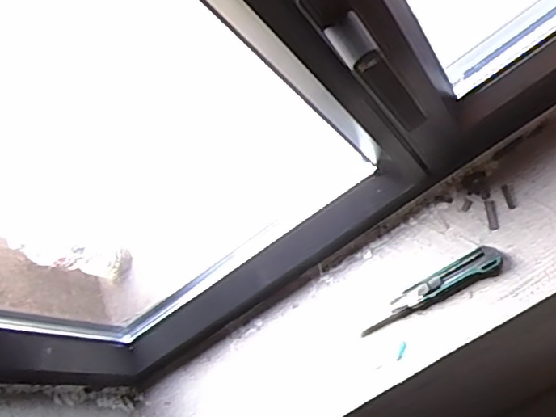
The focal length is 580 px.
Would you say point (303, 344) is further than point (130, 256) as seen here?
No

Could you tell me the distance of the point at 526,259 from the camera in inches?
28.14

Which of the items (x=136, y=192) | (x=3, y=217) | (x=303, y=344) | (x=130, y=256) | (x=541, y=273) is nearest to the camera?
(x=541, y=273)

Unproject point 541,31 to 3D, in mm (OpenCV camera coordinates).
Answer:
(305, -205, 667)

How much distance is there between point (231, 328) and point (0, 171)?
486 millimetres

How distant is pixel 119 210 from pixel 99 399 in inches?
13.26

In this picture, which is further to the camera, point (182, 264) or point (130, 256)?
point (182, 264)

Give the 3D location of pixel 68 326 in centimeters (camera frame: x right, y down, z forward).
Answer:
(-31.1, 17.6, 85.4)

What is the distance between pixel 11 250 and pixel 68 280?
13.6cm

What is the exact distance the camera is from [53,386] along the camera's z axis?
0.84 metres

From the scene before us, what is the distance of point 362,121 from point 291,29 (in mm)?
173

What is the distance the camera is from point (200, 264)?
119.7 centimetres

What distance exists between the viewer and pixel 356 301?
799mm

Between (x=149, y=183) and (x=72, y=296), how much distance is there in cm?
29.2

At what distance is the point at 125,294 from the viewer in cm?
105.6

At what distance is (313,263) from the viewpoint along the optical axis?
2.757 ft

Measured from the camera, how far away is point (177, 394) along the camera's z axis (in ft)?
2.98

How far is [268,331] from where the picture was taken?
2.838ft

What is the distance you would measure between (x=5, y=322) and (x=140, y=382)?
264 millimetres

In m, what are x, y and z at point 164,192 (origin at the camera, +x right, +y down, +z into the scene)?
(-0.235, -0.033, 1.190)

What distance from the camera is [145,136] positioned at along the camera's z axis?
4.048 feet

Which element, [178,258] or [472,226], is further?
[178,258]

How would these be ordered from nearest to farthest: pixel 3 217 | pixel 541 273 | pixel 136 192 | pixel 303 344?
1. pixel 541 273
2. pixel 303 344
3. pixel 3 217
4. pixel 136 192
